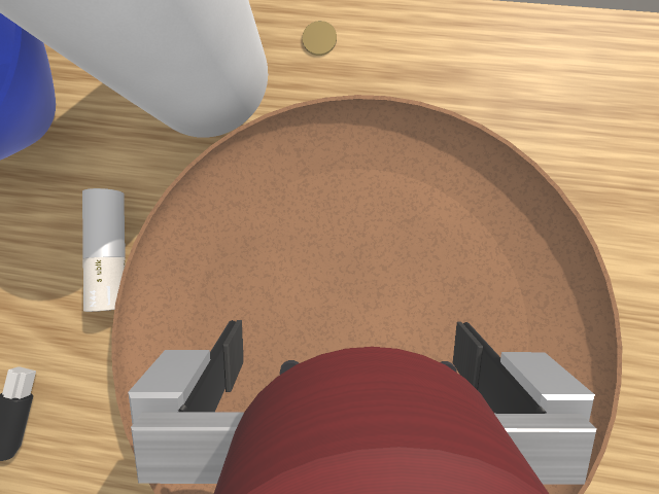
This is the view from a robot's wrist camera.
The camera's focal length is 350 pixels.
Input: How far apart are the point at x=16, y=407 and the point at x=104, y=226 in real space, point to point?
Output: approximately 11.8 centimetres
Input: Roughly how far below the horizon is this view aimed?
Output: approximately 85 degrees
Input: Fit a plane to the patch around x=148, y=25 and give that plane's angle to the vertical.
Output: approximately 2 degrees
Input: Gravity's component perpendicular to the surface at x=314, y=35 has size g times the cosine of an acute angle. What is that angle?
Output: approximately 0 degrees
